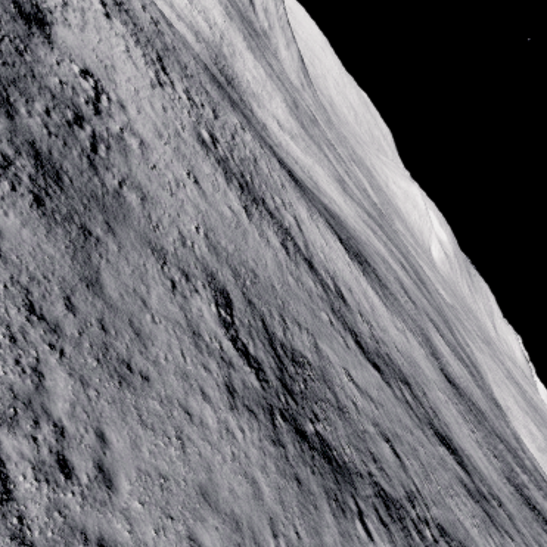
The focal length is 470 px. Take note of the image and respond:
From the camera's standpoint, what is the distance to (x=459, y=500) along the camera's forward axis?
2491 centimetres

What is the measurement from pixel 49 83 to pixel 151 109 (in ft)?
24.6

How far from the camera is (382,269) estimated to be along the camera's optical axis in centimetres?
6889

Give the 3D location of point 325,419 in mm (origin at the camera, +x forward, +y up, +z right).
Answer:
(17955, -5548, 2049)

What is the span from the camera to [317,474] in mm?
14854

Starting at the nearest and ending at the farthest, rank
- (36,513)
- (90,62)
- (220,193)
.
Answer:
(36,513)
(90,62)
(220,193)

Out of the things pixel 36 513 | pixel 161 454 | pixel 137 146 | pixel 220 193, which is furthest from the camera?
pixel 220 193

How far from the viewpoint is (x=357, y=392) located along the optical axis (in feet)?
76.2

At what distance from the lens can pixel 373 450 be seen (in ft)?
65.0

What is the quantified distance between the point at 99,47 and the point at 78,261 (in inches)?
623

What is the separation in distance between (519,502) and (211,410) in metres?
38.8

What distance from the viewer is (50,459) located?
8.46 metres

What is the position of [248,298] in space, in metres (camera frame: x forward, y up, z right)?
(19.98, -1.03, -0.93)

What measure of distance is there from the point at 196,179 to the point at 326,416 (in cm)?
1311

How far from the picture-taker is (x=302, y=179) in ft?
257

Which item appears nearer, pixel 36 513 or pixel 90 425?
pixel 36 513

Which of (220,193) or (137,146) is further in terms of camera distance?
(220,193)

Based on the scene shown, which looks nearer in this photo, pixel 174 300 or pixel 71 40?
pixel 174 300

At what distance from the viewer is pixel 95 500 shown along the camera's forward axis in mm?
8549

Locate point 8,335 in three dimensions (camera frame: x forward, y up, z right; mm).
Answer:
(9517, -1143, -4861)

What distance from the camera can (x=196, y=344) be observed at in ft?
47.7

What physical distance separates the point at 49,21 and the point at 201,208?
9786 mm

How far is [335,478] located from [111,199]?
1172 cm
